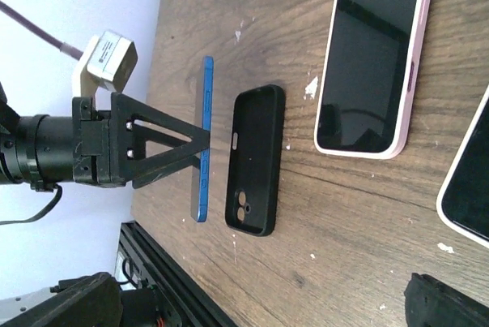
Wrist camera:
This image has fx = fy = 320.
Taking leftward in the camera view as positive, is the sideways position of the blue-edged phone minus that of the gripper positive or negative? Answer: positive
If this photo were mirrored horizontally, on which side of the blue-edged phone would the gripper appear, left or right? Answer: left
